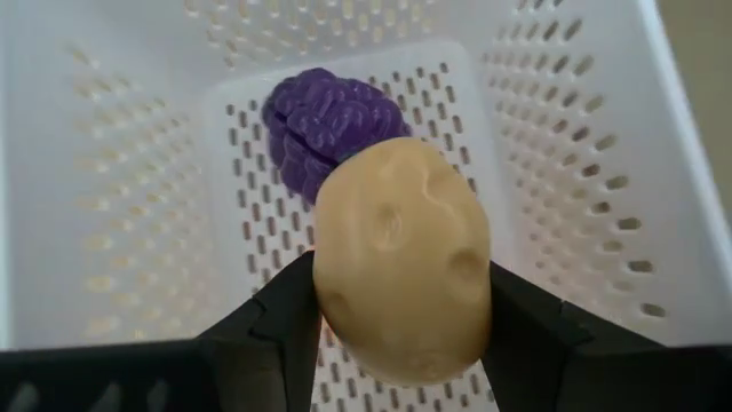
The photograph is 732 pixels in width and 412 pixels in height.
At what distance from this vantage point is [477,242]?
8.0 cm

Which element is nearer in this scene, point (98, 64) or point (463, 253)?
point (463, 253)

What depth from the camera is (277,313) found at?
6.9 cm

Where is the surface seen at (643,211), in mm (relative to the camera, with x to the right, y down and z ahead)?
(67, 0, 90)

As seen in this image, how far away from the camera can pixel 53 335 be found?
0.082m

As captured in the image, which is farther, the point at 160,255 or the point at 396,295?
the point at 160,255

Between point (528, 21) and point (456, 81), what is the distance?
4.7 centimetres

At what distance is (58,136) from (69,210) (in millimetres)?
19

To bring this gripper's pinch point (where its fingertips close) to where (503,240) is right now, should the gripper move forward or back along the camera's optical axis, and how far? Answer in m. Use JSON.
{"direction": "forward", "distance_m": 0.047}

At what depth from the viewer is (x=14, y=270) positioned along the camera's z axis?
0.078 metres

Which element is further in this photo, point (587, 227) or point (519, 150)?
point (519, 150)

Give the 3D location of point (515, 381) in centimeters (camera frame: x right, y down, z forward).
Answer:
(3.0, 3.6, 7.6)

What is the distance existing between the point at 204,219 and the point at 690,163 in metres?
0.153

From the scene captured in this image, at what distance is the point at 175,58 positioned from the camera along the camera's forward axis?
14.0 centimetres

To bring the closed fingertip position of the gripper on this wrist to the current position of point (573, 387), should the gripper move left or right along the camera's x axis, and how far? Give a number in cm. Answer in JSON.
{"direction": "right", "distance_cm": 2.2}

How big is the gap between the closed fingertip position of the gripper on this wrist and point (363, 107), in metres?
0.056

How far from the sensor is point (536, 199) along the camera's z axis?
137mm

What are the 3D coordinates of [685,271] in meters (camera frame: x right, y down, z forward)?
(0.071, 0.014, 0.082)

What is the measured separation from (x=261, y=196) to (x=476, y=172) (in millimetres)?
94

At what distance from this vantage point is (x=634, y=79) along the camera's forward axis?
0.278 ft

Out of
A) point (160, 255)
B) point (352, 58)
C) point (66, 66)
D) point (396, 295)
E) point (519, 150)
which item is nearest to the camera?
point (396, 295)

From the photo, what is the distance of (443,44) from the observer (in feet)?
0.544

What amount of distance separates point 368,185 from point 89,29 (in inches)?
3.75

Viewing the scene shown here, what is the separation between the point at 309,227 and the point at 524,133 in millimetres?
94

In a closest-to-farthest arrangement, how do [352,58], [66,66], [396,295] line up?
[396,295], [66,66], [352,58]

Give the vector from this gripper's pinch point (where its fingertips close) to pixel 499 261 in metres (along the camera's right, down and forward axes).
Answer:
(0.045, 0.003, 0.047)

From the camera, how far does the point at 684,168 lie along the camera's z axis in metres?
0.077
